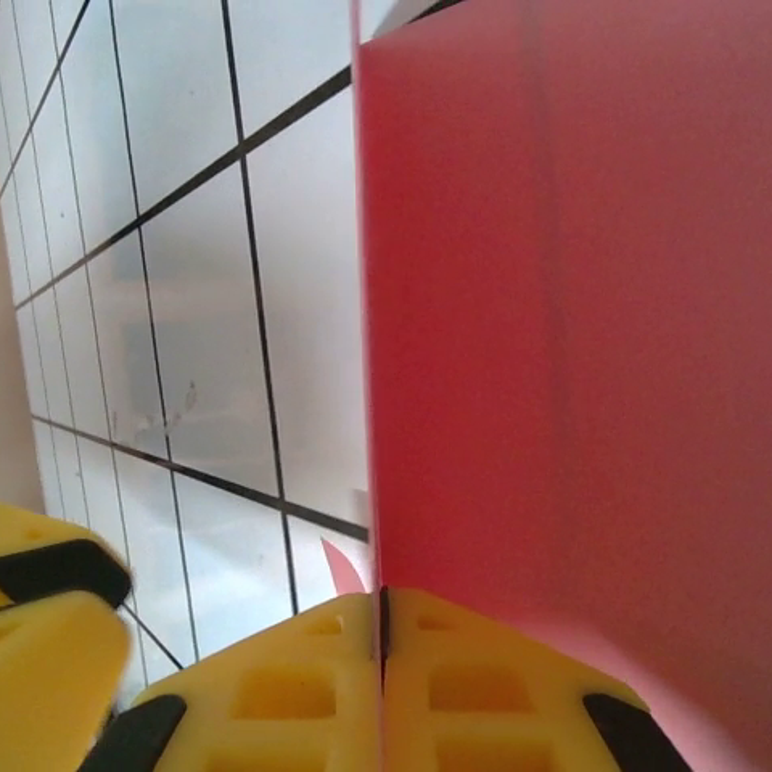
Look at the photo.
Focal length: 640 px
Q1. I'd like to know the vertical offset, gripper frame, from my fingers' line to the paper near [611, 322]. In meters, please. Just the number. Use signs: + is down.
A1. -0.041

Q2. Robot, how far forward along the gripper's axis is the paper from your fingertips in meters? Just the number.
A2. 0.016

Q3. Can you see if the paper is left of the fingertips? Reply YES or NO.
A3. NO

